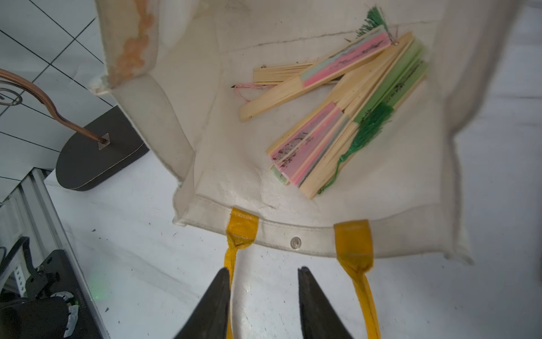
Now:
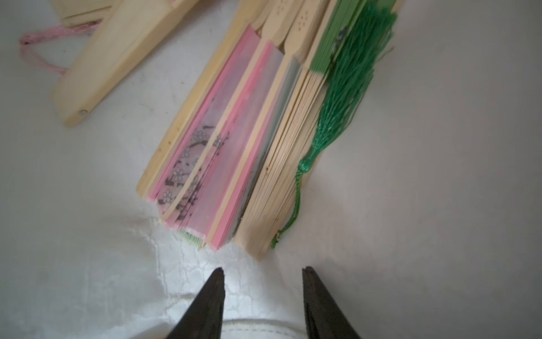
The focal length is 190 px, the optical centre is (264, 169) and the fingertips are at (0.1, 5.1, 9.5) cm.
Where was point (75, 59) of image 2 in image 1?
[255, 97]
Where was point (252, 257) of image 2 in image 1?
[306, 198]
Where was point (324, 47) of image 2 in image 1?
[360, 114]
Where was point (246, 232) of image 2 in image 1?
[306, 182]
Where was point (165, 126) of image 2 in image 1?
[287, 128]
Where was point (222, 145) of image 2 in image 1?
[309, 141]
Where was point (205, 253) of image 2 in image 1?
[284, 191]
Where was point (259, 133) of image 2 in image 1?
[326, 140]
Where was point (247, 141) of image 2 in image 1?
[320, 141]
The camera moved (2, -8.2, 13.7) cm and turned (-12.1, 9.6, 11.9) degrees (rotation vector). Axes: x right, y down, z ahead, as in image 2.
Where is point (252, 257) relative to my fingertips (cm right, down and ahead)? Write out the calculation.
Match in image 1: (306, 198)
Lens distortion: small
Without the rotation = (306, 198) rotated by (12.1, -9.6, -11.9) degrees = (274, 152)
Disparity in y = 152 - 257 = -105 px
Pixels from centre = 152 - 169 = -17 px
Depth = (focal length · move down - pixels from centre · move ahead) / disparity = (190 · (-8.2) - (-17) · 13.7) / (-105) = (-1558 - (-232.9)) / (-105) = -1325.1 / (-105) = 12.6 cm
Right of the camera ≈ -0.8 cm
Down from the camera ≈ 5.5 cm
From the fingertips = (right, down, depth) - fingertips = (-0.8, 5.5, 12.6) - (0.1, 5.1, 9.5) = (-0.9, 0.4, 3.1) cm
Between the fingers? no
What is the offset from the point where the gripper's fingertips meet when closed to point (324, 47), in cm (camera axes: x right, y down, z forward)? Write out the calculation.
Match in image 1: (360, 114)
Lens distortion: small, but non-square pixels can throw off triangulation
Depth by eye ≈ 9.5 cm
Right of the camera ≈ 3.0 cm
Down from the camera ≈ -5.7 cm
From the fingertips = (right, down, depth) - fingertips = (3.0, -5.7, 9.5) - (0.1, 5.1, 9.5) = (2.9, -10.8, 0.0) cm
Between the fingers? no
